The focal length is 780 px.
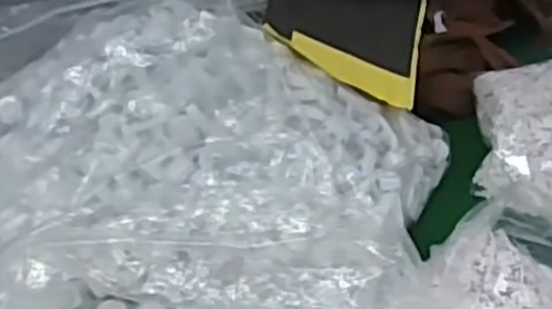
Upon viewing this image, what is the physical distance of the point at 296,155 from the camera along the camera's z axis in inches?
15.58

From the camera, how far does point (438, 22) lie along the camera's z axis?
0.497 meters

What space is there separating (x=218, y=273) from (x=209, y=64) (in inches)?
4.86

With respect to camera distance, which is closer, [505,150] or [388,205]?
[388,205]

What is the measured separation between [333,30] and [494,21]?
125mm

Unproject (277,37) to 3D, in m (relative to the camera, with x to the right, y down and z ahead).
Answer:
(0.002, -0.065, 0.436)

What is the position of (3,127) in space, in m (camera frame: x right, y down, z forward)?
(-0.144, -0.014, 0.433)

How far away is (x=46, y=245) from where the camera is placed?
0.348 meters

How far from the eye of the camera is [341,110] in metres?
0.421

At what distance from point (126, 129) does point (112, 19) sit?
6.7cm

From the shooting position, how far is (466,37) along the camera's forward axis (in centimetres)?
49.2

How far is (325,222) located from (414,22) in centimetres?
17.1

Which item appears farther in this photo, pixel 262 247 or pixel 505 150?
pixel 505 150

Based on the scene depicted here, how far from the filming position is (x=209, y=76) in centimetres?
42.5

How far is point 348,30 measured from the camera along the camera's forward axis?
472mm

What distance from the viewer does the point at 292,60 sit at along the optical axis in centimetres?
42.8

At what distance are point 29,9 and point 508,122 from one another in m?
0.281

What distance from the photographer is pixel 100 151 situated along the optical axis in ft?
1.375

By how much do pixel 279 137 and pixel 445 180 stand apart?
126 millimetres

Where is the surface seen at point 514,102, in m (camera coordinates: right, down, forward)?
(0.143, -0.031, 0.456)
